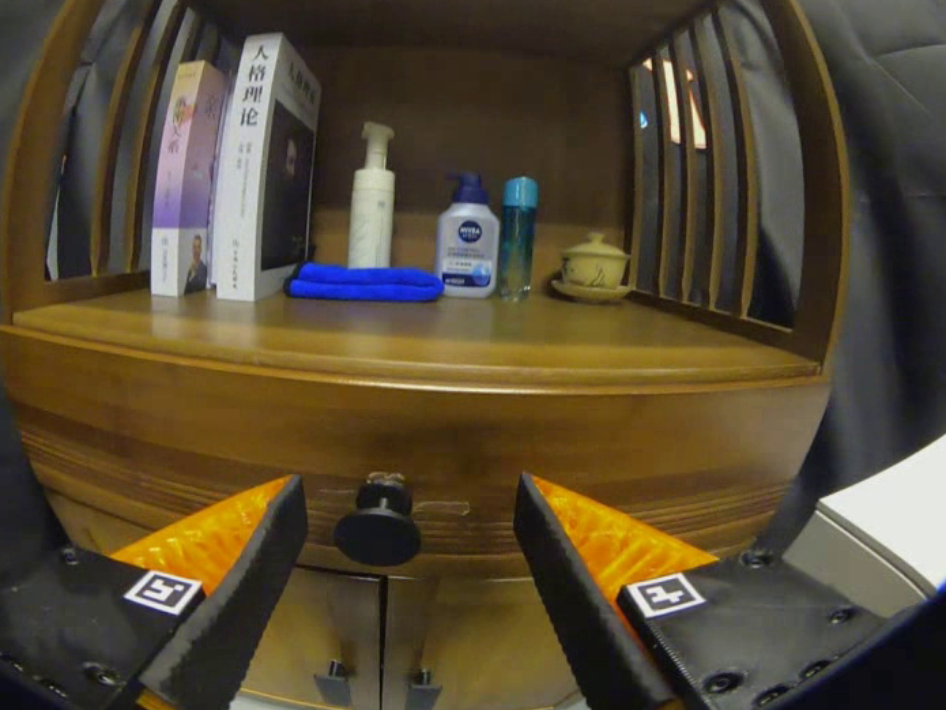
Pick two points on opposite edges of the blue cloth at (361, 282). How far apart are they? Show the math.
Actual size ≈ 13.2 cm
Edge pixels: (290, 279), (441, 287)
Size in pixels = √((441 − 290)² + (287 − 279)²) = 151 px
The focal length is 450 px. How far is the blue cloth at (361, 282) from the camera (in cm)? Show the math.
Depth = focal length × actual size ÷ size in pixels = 450 × 13.2 ÷ 151 = 39.3 cm
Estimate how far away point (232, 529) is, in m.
0.10
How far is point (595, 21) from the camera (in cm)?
38.4
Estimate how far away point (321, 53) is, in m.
0.51
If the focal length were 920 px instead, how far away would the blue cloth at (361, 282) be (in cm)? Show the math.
Depth = focal length × actual size ÷ size in pixels = 920 × 13.2 ÷ 151 = 80.4 cm
